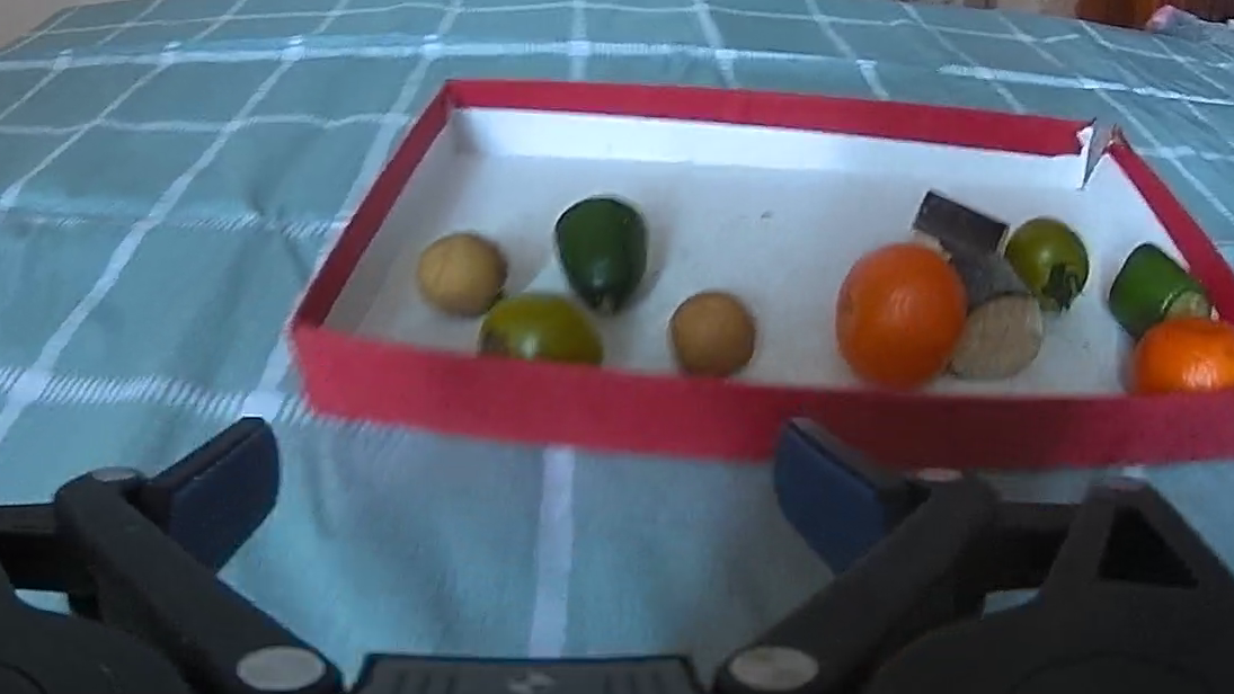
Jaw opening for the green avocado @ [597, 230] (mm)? 29mm.
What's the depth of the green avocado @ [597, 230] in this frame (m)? 0.272m.
